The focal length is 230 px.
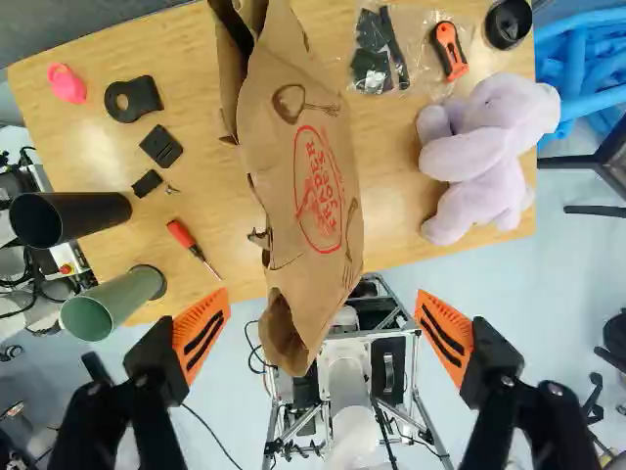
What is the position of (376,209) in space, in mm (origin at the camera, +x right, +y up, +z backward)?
(124, 82, -532)

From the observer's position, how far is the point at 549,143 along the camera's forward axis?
3.871 ft

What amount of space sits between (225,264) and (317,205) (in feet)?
1.052

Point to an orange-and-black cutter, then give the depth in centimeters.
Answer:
[450,51], 44.6 centimeters

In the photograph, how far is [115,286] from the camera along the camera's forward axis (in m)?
0.428

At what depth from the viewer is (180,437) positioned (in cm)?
161.6

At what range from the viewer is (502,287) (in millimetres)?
1392

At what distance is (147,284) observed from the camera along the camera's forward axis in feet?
1.632

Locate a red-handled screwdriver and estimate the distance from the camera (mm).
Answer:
(187, 238), 512 mm

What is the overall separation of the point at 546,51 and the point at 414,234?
114.1 centimetres

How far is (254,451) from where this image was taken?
1.684 meters

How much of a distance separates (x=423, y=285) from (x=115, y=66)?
4.845 feet

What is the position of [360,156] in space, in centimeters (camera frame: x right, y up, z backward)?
(8.3, 19.0, -50.0)

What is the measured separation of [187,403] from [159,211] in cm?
162.2

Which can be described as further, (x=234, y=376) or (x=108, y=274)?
(x=234, y=376)

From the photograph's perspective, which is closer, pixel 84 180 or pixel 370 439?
pixel 84 180

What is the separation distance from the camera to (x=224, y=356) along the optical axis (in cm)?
144.8

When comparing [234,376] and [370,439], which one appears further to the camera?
[234,376]

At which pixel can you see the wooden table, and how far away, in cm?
(210, 250), 54.2 cm

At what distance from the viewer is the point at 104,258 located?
53.3 centimetres
